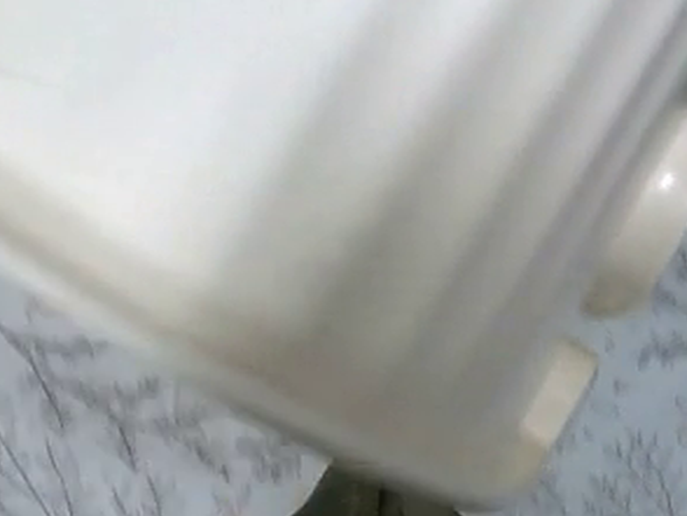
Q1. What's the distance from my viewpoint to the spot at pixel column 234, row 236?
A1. ~87 mm

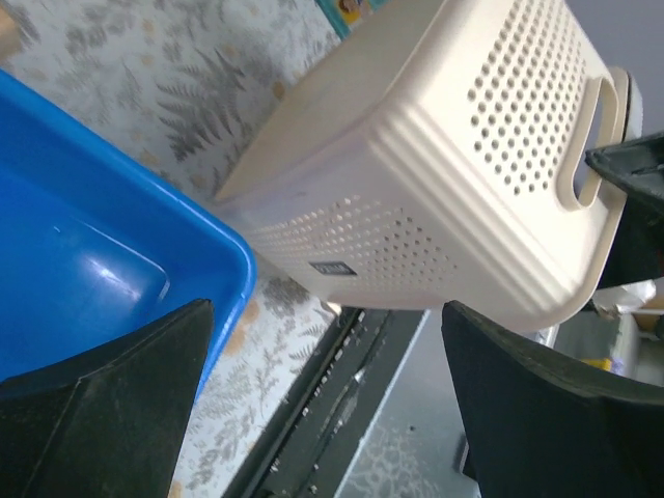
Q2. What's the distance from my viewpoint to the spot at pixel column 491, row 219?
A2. ~246 mm

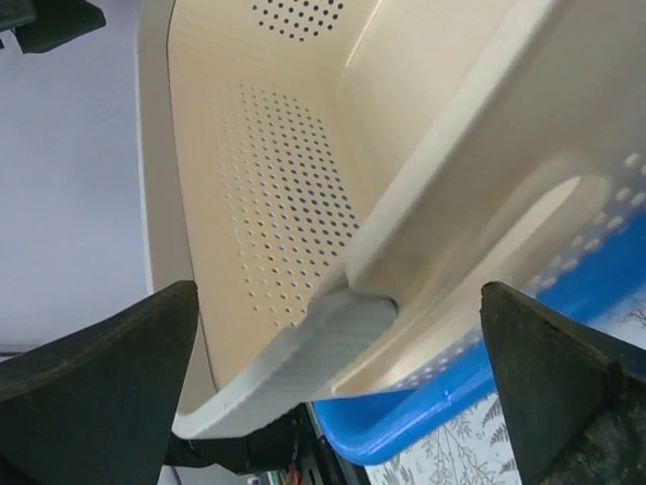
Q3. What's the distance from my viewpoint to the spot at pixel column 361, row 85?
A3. ~461 mm

